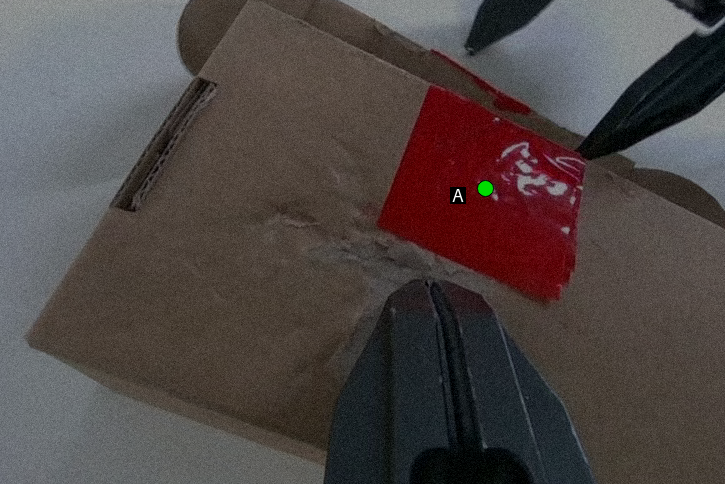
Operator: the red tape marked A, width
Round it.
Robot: 5 cm
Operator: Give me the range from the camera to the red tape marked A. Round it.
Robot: 12 cm
